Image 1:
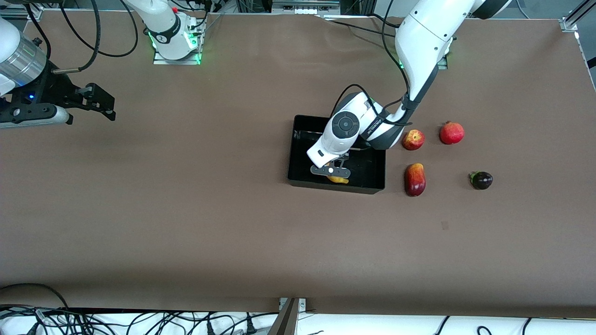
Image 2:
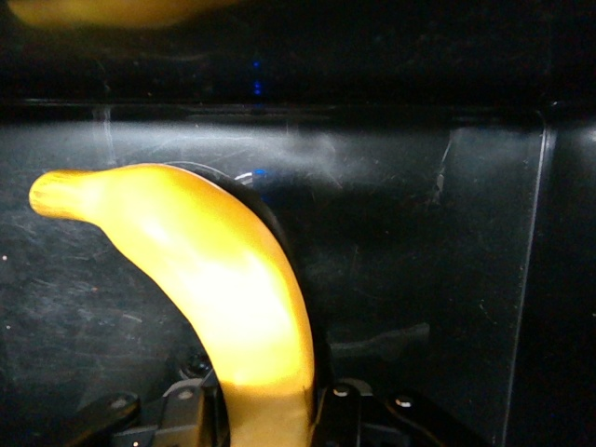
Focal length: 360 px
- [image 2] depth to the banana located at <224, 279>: 9.6 cm
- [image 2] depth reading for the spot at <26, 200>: 13.9 cm
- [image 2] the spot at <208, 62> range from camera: 10.5 cm
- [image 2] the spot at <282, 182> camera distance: 14.5 cm
